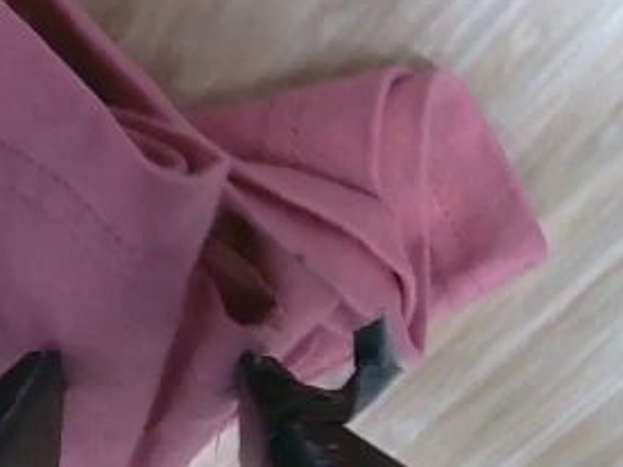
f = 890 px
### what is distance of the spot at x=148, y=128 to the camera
roughly 12.7 centimeters

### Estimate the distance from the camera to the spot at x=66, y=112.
roughly 11.8 centimeters

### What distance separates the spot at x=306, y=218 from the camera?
roughly 13.8 centimeters

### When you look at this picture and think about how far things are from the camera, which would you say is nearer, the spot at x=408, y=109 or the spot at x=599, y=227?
the spot at x=408, y=109

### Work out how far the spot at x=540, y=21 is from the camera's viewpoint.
roughly 15.6 centimeters

